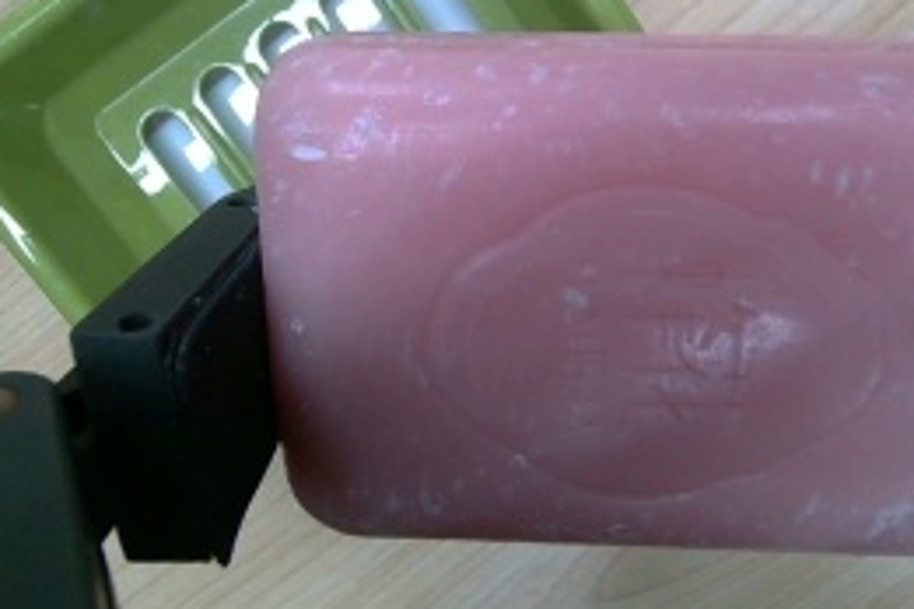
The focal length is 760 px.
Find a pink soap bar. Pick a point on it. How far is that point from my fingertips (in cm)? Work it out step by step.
Where the fingertips would meet: pixel (618, 220), depth ≈ 11.2 cm
Pink soap bar: pixel (667, 264), depth ≈ 6.4 cm
Ahead = object depth − fingertip depth = 6.4 − 11.2 = -4.8 cm
Right of the fingertips ≈ 0.0 cm
Down from the fingertips ≈ 0.3 cm
Distance = √(ahead² + right² + down²) = √((-4.8)² + 0.0² + 0.3²) = 4.8 cm
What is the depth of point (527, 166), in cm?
6.2
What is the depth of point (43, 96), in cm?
16.3
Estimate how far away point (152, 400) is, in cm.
6.5
